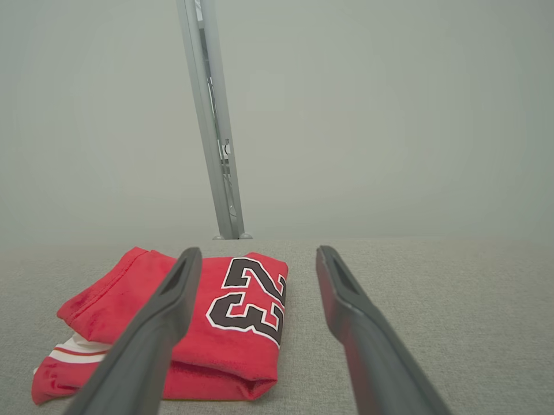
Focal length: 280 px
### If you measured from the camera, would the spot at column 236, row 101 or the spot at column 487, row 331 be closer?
the spot at column 487, row 331

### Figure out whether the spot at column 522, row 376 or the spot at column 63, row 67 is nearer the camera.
the spot at column 522, row 376

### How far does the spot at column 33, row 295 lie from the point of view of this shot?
13.4 in

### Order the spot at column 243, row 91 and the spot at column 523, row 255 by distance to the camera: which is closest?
the spot at column 523, row 255

